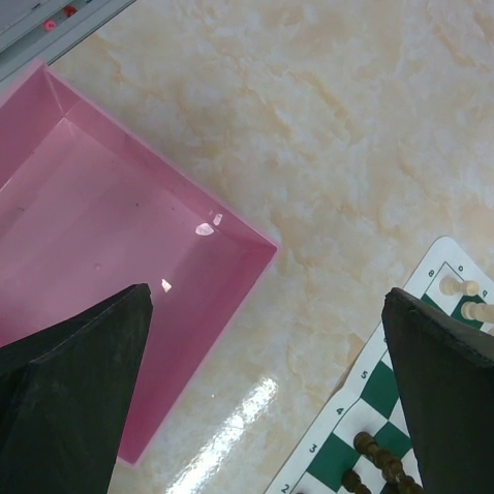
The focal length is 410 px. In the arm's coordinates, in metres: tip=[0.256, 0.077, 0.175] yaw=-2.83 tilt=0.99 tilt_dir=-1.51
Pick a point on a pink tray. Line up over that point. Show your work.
Pink tray: pixel (55, 212)
Where the gripper would land: (191, 287)
Gap right in the picture ≈ -0.092 m
Gap up in the picture ≈ 0.052 m
Picture right, in the arm's axes = (cos(yaw), sin(yaw)) = (cos(-2.83), sin(-2.83)) = (-0.952, -0.307)
Picture up, in the arm's axes = (-sin(yaw), cos(yaw)) = (0.307, -0.952)
Move = gap right × picture right + gap up × picture up = -0.092 × (-0.952, -0.307) + 0.052 × (0.307, -0.952) = (0.104, -0.021) m
Target = tip + move = (0.256, 0.077) + (0.104, -0.021) = (0.360, 0.056) m
Length of the move = √(0.104² + (-0.021)²) = 0.106 m
Lined up to begin with (within 0.02 m)? 0.106 ≥ 0.02, so no
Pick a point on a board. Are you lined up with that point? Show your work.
Board: pixel (365, 405)
Where the gripper would land: (191, 287)
Gap right in the picture ≈ 0.149 m
Gap up in the picture ≈ -0.102 m
Picture right, in the arm's axes = (cos(yaw), sin(yaw)) = (cos(-2.83), sin(-2.83)) = (-0.952, -0.307)
Picture up, in the arm's axes = (-sin(yaw), cos(yaw)) = (0.307, -0.952)
Move = gap right × picture right + gap up × picture up = 0.149 × (-0.952, -0.307) + (-0.102) × (0.307, -0.952) = (-0.173, 0.051) m
Target = tip + move = (0.256, 0.077) + (-0.173, 0.051) = (0.083, 0.128) m
Length of the move = √((-0.173)² + 0.051²) = 0.180 m
Lined up (within 0.02 m)? 0.180 ≥ 0.02, so no
